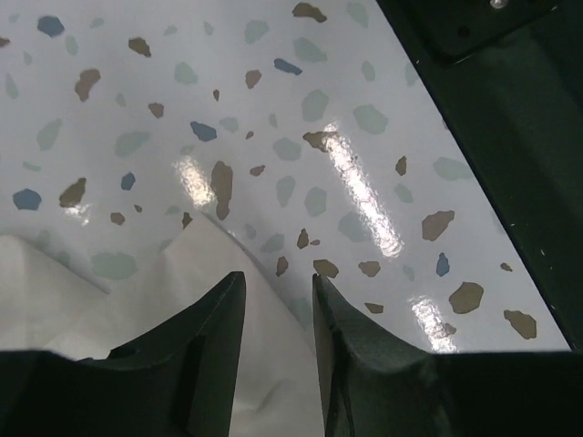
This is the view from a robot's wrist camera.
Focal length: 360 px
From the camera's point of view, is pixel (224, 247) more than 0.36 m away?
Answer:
No.
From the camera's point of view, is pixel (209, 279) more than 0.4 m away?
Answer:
No.
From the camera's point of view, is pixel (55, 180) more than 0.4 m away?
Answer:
No.
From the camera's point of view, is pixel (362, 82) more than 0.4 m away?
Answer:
No.
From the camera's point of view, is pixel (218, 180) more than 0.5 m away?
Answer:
No.
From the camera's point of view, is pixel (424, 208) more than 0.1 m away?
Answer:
Yes.
